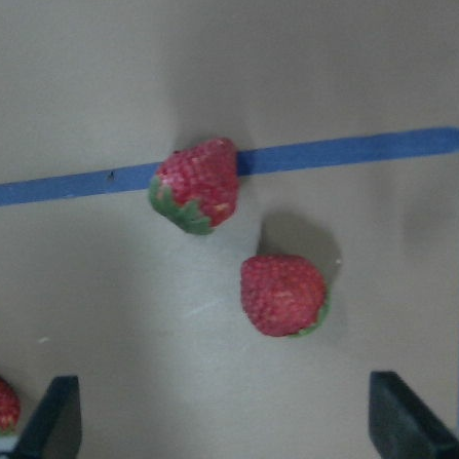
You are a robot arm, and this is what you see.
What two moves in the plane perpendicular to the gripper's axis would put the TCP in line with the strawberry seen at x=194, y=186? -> left by 0.9 cm, up by 6.7 cm
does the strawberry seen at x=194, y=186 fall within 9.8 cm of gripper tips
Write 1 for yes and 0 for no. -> 1
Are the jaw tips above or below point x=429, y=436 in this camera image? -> above
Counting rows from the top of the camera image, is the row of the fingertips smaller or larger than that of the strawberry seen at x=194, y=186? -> larger
